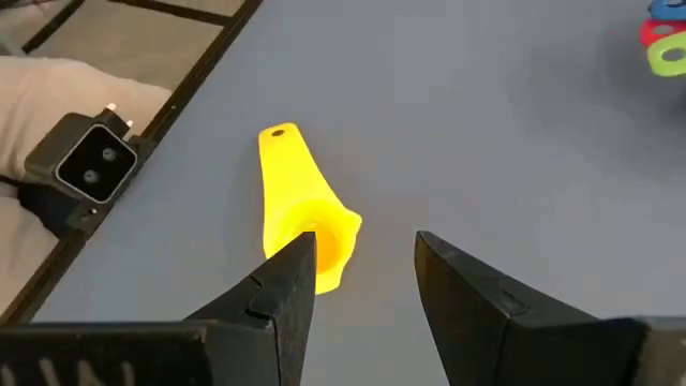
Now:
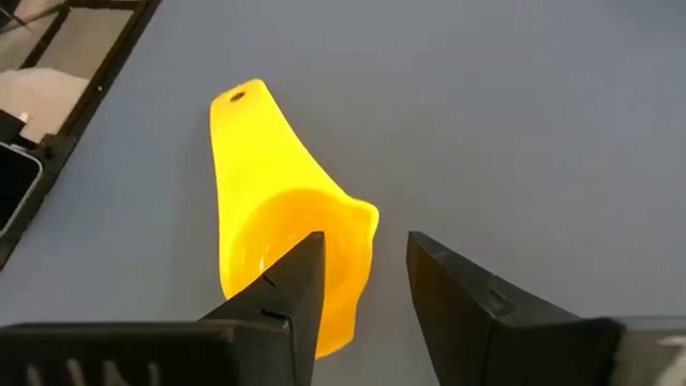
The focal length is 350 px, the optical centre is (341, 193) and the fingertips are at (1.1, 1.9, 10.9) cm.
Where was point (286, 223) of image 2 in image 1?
[304, 220]
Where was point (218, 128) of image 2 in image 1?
[264, 152]
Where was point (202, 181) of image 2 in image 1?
[248, 187]
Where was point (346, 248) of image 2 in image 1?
[339, 240]
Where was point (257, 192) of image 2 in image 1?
[288, 198]
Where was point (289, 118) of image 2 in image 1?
[313, 152]
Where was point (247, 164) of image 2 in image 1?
[283, 179]
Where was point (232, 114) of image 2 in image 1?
[273, 144]
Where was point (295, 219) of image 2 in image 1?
[309, 218]
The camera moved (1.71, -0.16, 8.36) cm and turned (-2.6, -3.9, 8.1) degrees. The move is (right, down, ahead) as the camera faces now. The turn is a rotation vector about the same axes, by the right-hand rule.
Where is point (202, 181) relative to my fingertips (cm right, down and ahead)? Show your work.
In image 1: (248, 187)
Lens distortion: small
Corrected for the turn = (248, 187) rotated by (2.6, 3.9, -8.1) degrees = (272, 183)
Disparity in x = 272 - 202 = 70 px
Pixels from centre = 272 - 341 = -69 px
Depth = (focal length * move right - pixels from centre * move ahead) / disparity = (350 * 1.71 - (-69) * 8.36) / 70 = (598.5 - (-576.84)) / 70 = 1175.34 / 70 = 16.8 cm
Right of the camera = (x - centre x) * depth / focal length = (202 - 341) * 16.8 / 350 = -6.7 cm
Down from the camera = (y - centre y) * depth / focal length = (181 - 193) * 16.8 / 350 = -0.6 cm
Offset = (right, down, depth) - fingertips = (-6.7, -0.6, 16.8) - (1.1, 1.9, 10.9) = (-7.8, -2.5, 5.9) cm
If I closed now, would that point be between the fingertips? no
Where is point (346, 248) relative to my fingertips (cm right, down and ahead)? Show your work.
In image 1: (339, 240)
Lens distortion: small
Corrected for the turn = (339, 240) rotated by (2.6, 3.9, -8.1) degrees = (368, 222)
Disparity in y = 222 - 248 = -26 px
Pixels from centre = 222 - 193 = 29 px
Depth = (focal length * move down - pixels from centre * move ahead) / disparity = (350 * (-0.16) - 29 * 8.36) / (-26) = (-56 - 242.44) / (-26) = -298.44 / (-26) = 11.5 cm
Right of the camera = (x - centre x) * depth / focal length = (346 - 341) * 11.5 / 350 = 0.2 cm
Down from the camera = (y - centre y) * depth / focal length = (248 - 193) * 11.5 / 350 = 1.8 cm
Offset = (right, down, depth) - fingertips = (0.2, 1.8, 11.5) - (1.1, 1.9, 10.9) = (-0.9, -0.1, 0.6) cm
If I closed now, would that point be between the fingertips? maybe
